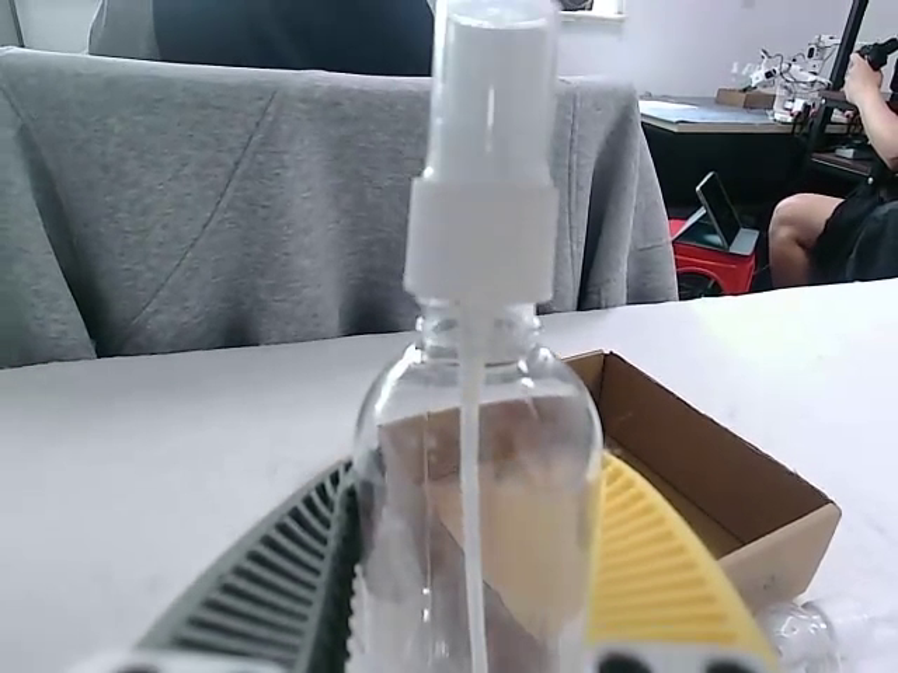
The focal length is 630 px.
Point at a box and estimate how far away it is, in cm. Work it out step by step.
Location: (762, 519)
Opposite edges: (618, 356), (811, 577)
Size in the image = √((811 - 618)² + (577 - 356)²) = 293 px
Real size ≈ 14.1 cm
Distance from the camera = focal length · real size / size in the image = 630 · 14.1 / 293 = 30.3 cm
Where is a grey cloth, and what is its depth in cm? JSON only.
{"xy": [191, 209], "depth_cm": 41.3}
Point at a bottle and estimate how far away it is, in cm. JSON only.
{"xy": [479, 456], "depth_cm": 9.5}
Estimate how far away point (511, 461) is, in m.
0.095
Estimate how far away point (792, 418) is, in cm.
41.3
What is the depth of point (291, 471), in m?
0.344
